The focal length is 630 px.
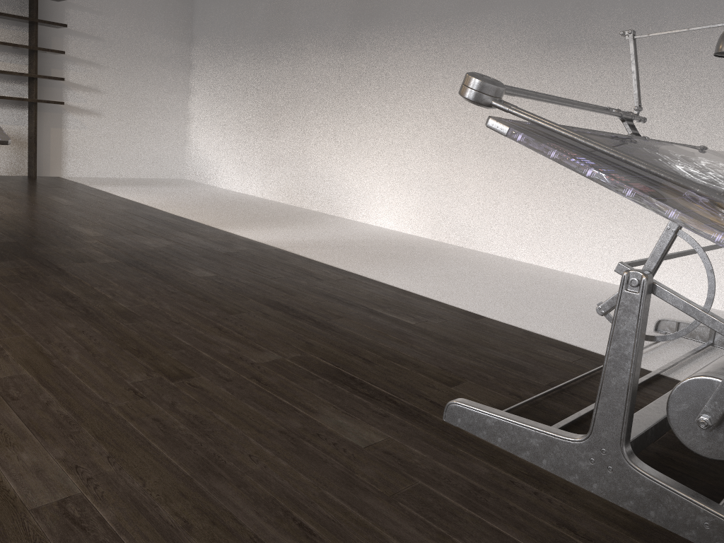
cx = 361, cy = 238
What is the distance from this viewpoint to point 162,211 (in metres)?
5.33

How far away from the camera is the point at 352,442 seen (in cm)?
172

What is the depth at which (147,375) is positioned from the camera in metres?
2.02

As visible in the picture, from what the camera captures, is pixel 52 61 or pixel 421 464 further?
pixel 52 61

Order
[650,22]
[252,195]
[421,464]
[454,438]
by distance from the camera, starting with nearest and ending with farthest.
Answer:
[421,464]
[454,438]
[650,22]
[252,195]

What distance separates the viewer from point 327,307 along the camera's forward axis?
2.97 meters

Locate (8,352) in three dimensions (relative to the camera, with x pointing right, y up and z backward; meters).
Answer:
(-1.18, -0.38, -2.10)

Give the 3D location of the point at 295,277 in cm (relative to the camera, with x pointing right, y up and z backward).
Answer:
(-37, -22, -350)

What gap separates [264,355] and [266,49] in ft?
16.8

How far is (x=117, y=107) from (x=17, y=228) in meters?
3.60

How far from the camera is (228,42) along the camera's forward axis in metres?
7.22

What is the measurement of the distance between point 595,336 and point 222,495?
210cm

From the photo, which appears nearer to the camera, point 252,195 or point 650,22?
point 650,22

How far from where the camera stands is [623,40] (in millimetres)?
4066

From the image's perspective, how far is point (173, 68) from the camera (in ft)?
25.3

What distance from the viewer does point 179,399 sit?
1881 millimetres

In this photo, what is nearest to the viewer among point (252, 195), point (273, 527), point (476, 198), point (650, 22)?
point (273, 527)

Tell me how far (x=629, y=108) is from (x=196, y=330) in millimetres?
3109

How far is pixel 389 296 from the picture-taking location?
329 centimetres

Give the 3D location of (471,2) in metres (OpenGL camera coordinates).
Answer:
(0.85, 1.84, -4.87)

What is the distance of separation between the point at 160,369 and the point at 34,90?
5.54 m

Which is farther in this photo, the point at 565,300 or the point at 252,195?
the point at 252,195

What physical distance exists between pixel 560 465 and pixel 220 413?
3.13 feet
